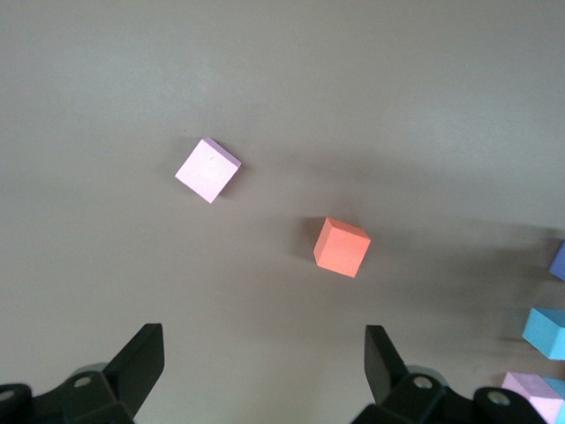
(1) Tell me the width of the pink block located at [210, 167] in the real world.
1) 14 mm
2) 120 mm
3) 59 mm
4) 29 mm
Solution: 3)
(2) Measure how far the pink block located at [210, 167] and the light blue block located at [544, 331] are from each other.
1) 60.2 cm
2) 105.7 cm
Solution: 1)
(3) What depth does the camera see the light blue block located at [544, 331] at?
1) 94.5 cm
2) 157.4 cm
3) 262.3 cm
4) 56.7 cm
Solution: 4)
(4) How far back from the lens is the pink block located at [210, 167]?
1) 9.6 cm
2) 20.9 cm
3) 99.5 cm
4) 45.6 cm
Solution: 4)
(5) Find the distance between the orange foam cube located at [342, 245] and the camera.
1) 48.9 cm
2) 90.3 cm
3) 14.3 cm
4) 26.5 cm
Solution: 1)
